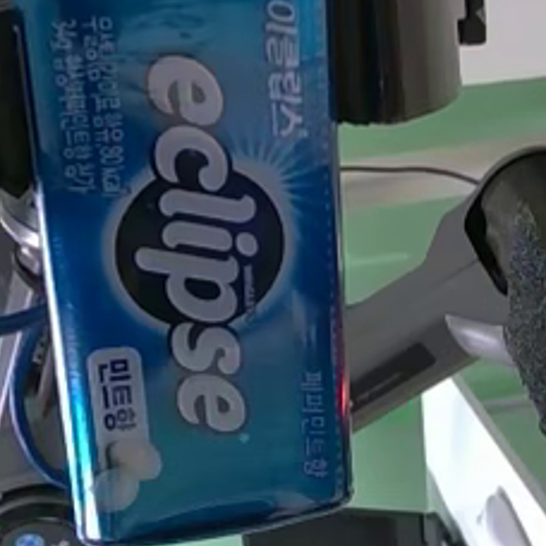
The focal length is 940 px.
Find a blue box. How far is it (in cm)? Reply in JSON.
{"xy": [187, 173], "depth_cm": 11.7}
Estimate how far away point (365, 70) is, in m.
0.125
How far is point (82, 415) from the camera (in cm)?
12.3
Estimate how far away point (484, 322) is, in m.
0.434
